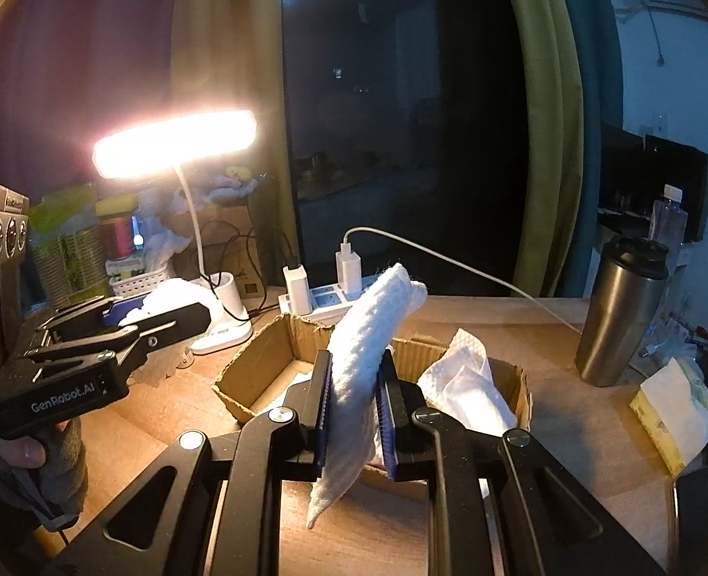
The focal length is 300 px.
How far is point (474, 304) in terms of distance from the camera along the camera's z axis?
0.442m

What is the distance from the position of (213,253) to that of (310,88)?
0.444 metres

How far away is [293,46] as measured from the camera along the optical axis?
1.657ft

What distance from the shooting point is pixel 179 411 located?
0.928 ft

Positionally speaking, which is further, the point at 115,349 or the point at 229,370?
the point at 229,370

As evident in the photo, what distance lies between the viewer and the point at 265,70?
393mm

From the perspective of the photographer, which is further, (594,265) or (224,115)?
(594,265)

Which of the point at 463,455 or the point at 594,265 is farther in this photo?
the point at 594,265

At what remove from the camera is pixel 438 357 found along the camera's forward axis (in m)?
0.264

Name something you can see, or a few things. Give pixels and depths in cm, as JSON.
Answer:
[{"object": "open cardboard box", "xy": [260, 365], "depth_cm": 30.5}, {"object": "drooping white cloth", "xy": [357, 389], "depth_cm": 9.8}]

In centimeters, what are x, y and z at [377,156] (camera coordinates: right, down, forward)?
(5.8, -31.7, 66.9)

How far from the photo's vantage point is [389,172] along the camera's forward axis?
69.2 cm

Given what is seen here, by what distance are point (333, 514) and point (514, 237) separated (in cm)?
88.4

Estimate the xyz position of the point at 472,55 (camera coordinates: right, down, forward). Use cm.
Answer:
(32.9, -63.8, 58.2)

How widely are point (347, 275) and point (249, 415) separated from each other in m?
0.259

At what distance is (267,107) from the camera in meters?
0.431

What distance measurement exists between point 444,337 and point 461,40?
780mm

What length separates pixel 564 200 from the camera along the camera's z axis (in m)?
0.694
